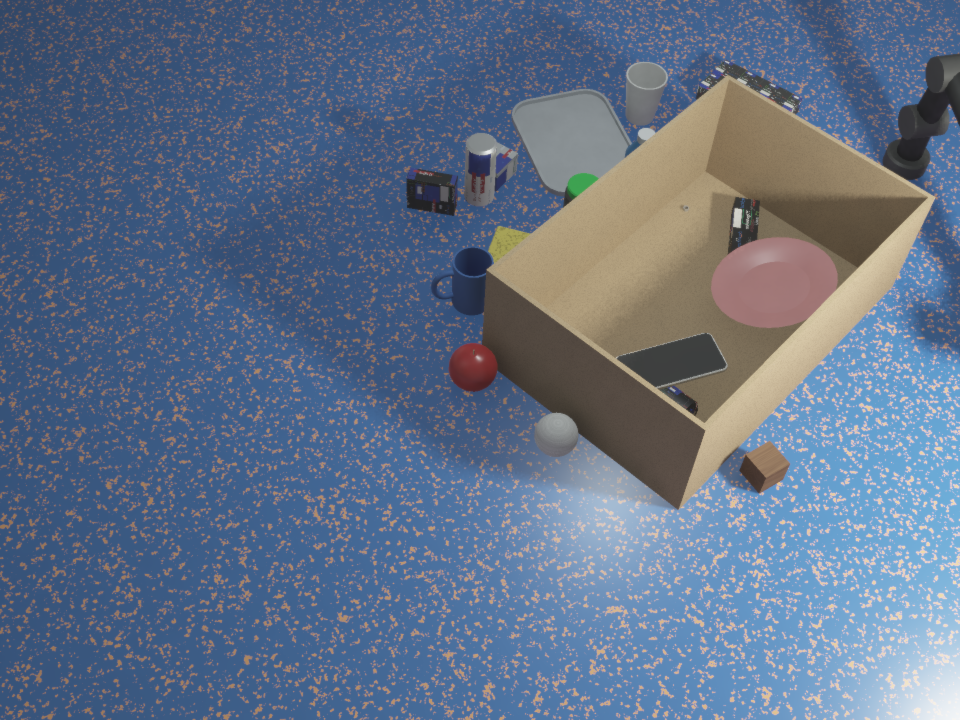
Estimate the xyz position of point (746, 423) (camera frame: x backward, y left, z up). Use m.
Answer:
(-1.821, -0.397, -0.095)

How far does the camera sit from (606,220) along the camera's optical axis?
200.6 centimetres

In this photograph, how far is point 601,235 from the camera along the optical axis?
2.028 metres

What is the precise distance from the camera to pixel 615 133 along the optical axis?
2277mm

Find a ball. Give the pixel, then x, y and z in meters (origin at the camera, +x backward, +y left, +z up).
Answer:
[556,434], at (-1.814, -0.113, -0.111)

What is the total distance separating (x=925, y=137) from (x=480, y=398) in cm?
94.3

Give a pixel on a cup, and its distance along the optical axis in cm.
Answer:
[644, 91], 221.5 cm

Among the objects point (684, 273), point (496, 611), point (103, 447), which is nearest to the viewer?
point (496, 611)

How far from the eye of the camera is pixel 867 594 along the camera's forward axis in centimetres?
174.6

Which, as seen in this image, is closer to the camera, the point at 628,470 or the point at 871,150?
the point at 628,470

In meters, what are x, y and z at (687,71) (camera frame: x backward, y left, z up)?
(-2.390, -0.406, 0.564)

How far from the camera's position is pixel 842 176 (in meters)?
2.004

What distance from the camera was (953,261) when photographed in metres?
2.123

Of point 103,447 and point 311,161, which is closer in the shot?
point 103,447

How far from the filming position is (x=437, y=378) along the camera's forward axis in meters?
1.941

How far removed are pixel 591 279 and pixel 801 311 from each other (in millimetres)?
351

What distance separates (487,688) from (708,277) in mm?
819

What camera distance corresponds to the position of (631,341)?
1.994m

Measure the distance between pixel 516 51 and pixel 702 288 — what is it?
66.9cm
